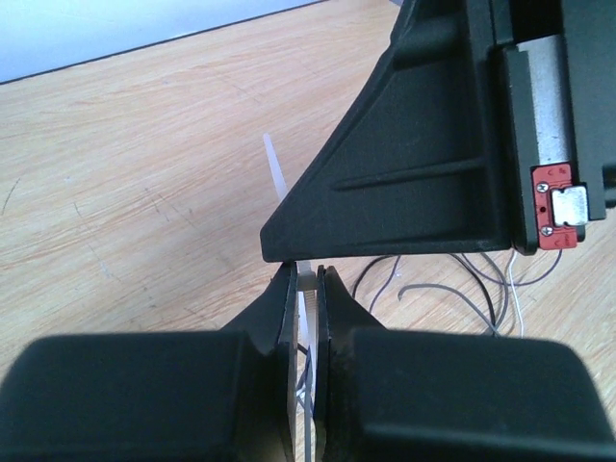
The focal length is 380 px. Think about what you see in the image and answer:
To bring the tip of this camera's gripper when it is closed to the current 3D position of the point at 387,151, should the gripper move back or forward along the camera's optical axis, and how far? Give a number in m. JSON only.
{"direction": "back", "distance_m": 0.033}

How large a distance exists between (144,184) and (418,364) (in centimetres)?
36.3

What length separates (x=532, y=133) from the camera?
0.280 feet

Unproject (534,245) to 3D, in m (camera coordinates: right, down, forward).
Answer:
(0.053, 0.003, 0.088)

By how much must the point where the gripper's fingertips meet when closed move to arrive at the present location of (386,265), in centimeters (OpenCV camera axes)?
(7.4, 1.1, 17.9)

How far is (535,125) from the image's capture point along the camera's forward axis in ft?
0.280

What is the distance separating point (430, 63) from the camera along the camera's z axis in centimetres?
10.8

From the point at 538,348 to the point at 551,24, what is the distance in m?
0.089

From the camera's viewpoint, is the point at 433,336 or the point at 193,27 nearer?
the point at 433,336

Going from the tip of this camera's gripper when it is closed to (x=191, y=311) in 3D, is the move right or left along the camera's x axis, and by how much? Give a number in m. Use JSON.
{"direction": "left", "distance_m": 0.083}

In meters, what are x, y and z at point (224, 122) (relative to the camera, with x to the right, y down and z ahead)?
(-0.092, -0.121, 0.415)

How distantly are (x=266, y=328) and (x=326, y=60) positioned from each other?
503 millimetres

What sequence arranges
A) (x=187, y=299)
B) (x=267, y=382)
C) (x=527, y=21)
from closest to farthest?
(x=267, y=382)
(x=527, y=21)
(x=187, y=299)

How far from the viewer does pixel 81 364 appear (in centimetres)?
3.3

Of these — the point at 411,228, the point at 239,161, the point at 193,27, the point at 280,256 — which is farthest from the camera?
the point at 193,27

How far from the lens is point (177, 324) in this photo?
0.278 meters

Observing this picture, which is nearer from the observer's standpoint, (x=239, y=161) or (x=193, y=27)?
(x=239, y=161)

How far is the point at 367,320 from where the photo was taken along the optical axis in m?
0.089

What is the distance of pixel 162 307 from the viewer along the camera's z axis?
0.284 m

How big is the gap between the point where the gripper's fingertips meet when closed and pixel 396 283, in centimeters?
18.9

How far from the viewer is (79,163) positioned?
0.358 meters

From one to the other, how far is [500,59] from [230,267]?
257 mm

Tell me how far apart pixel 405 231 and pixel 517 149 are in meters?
0.040

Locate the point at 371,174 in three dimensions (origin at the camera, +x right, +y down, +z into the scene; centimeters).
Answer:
(2.0, -1.8, 11.9)

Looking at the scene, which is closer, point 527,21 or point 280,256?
point 527,21

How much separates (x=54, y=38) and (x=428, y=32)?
0.519 meters

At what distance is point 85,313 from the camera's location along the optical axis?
0.275 meters
